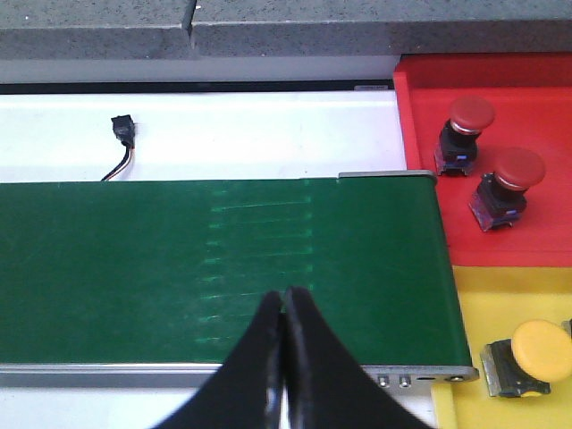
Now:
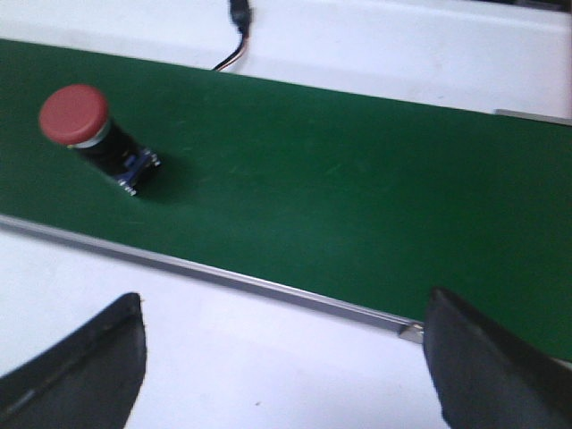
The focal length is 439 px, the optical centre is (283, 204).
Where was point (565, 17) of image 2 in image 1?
[392, 94]
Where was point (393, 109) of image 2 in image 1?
[258, 187]
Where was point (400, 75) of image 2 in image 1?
[271, 159]
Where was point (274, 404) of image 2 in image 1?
out of view
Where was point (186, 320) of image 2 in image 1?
out of view
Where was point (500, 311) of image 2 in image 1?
[373, 341]
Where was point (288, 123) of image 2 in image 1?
[168, 215]
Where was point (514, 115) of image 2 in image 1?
[354, 176]
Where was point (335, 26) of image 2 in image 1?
[209, 128]
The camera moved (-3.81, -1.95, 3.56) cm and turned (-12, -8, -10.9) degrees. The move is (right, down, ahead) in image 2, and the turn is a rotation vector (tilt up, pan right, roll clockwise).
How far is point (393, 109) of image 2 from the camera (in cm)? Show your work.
Same point in image 1: (258, 187)
Lens distortion: small
With the camera's turn undone = (258, 187) rotated by (12, 8, 10.9) degrees = (332, 94)
Shift in x = 332 − 393 = -61 px
Pixels from centre = 332 − 283 = 49 px
Depth = (focal length × move right − pixels from centre × move ahead) ÷ shift = (439 × (-3.81) − 49 × 3.56) ÷ (-61) = (-1672.59 − 174.44) ÷ (-61) = -1847.03 ÷ (-61) = 30.3 cm
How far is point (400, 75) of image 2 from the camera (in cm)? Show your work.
Same point in image 1: (271, 159)
Lens distortion: small
With the camera's turn undone = (271, 159) rotated by (12, 8, 10.9) degrees = (352, 67)
Shift in x = 352 − 400 = -48 px
Pixels from centre = 352 − 283 = 69 px
Depth = (focal length × move right − pixels from centre × move ahead) ÷ shift = (439 × (-3.81) − 69 × 3.56) ÷ (-48) = (-1672.59 − 245.64) ÷ (-48) = -1918.23 ÷ (-48) = 40.0 cm
